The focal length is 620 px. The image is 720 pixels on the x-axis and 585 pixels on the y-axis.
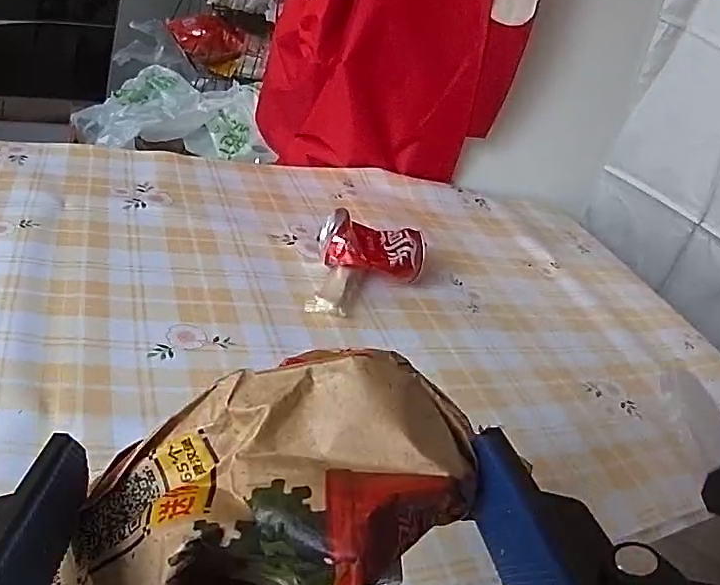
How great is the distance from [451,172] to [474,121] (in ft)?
0.292

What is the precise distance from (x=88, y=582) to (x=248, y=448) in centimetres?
4.0

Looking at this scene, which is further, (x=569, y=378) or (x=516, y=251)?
(x=516, y=251)

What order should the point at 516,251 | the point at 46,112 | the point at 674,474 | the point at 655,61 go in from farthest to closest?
the point at 46,112
the point at 655,61
the point at 516,251
the point at 674,474

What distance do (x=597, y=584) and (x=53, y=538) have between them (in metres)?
0.083

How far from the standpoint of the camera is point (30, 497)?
83 mm

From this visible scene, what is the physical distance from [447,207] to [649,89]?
1.475ft

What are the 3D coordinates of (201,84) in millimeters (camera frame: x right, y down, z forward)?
(-385, -518, 1429)

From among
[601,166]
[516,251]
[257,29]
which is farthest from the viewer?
[257,29]

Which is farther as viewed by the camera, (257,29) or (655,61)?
(257,29)

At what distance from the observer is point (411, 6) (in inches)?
28.30

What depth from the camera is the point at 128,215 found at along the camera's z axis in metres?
0.579

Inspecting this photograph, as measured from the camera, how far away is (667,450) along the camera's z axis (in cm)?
51.8

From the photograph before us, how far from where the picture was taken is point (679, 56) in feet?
2.877

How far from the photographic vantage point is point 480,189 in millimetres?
949

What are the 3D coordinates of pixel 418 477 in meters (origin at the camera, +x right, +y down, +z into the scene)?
(0.010, 0.031, 0.099)

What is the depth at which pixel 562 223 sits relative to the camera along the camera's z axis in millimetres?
946

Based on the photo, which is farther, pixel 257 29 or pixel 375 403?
pixel 257 29

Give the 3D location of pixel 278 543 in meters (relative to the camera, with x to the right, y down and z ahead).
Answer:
(-0.012, 0.039, 0.090)

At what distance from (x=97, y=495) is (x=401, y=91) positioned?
0.761 metres

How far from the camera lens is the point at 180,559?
0.289 feet

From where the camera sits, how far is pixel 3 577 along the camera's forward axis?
0.067 meters

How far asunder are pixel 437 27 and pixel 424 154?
7.35 inches
